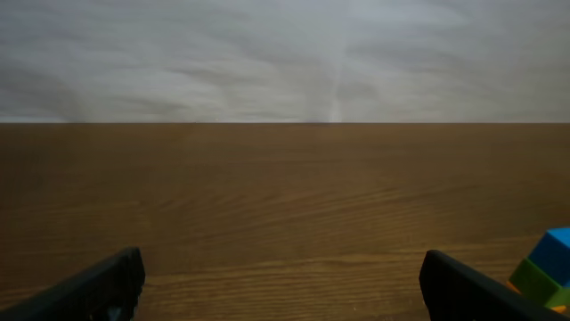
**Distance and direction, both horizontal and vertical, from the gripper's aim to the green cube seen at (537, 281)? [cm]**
19.1 to the right, then 10.5 down

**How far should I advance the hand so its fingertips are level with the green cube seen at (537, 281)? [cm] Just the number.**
9.6

